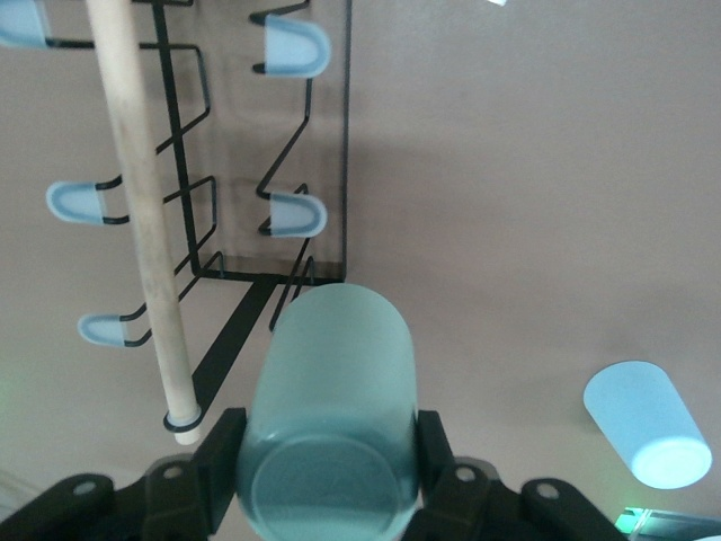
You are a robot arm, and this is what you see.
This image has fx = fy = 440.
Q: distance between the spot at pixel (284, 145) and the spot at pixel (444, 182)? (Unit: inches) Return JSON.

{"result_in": 4.9}

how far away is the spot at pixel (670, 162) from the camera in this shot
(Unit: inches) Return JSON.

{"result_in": 12.3}

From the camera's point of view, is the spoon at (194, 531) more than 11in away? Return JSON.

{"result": null}

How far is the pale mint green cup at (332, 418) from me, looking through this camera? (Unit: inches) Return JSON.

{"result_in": 4.9}

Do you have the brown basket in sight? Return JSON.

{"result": false}

